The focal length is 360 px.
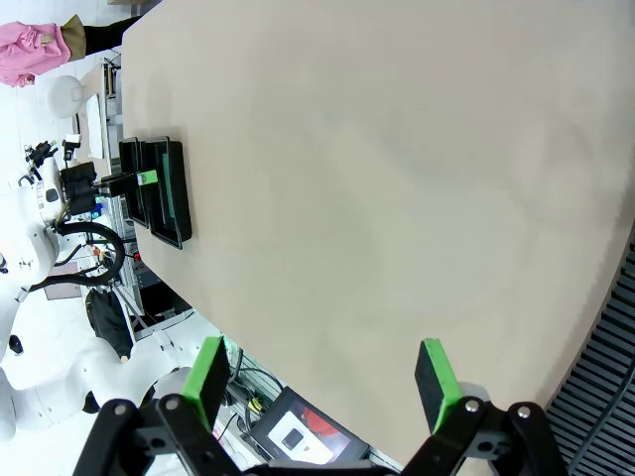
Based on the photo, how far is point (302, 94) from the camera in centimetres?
32.5

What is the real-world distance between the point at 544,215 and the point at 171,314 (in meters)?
2.899

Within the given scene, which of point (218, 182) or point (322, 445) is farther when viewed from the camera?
point (322, 445)

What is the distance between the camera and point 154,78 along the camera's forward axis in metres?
0.555

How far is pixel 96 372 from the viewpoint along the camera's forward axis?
2.268 feet

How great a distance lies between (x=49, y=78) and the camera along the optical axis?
2113 mm

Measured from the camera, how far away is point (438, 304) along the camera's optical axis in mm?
283

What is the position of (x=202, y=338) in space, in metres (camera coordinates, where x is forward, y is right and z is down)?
(0.868, -0.298, 0.236)

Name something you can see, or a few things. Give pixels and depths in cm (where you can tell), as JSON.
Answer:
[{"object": "long black ribbed rack", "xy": [605, 398], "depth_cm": 17.2}, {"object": "trays", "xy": [164, 193]}]

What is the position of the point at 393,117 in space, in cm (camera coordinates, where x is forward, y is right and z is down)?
(26.5, 6.0, -10.4)

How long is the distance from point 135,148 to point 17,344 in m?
2.218

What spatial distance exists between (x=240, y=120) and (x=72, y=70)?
308.7 centimetres

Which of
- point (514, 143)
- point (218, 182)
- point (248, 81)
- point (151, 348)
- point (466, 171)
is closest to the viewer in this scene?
point (514, 143)

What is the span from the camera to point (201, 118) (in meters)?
0.466

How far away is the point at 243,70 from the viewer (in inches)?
14.79

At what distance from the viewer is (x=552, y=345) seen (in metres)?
0.216

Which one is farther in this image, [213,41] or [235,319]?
[235,319]

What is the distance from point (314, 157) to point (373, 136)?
0.242 ft
